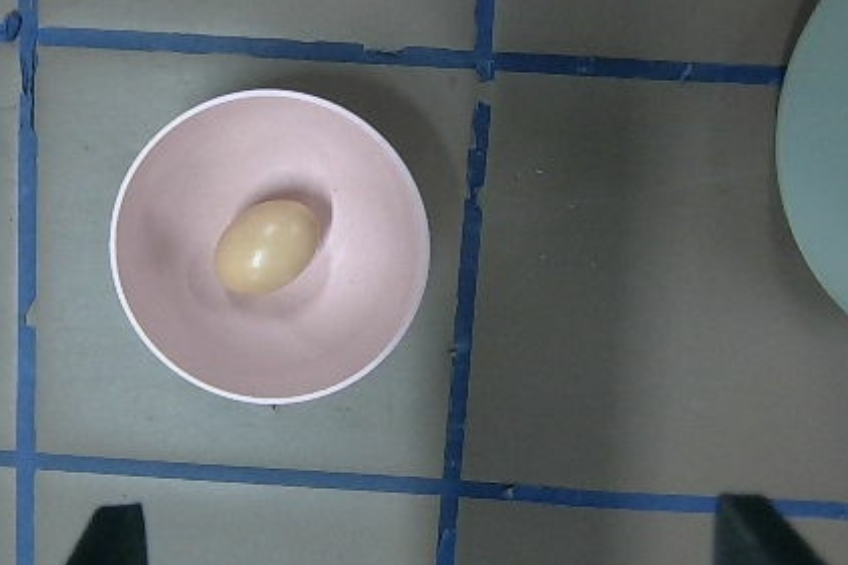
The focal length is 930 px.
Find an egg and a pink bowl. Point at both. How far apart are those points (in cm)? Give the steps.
Egg: pixel (268, 244), depth: about 46.6 cm
Pink bowl: pixel (294, 344), depth: about 48.8 cm
Gap in the image plane: about 5.5 cm
Depth gap = 48.8 - 46.6 = 2.2 cm
Total distance = sqrt(gap in the image plane^2 + depth gap^2) = sqrt(5.5^2 + 2.2^2) = 5.9 cm
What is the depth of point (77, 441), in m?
0.53
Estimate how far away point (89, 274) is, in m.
0.51
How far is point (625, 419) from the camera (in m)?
0.51
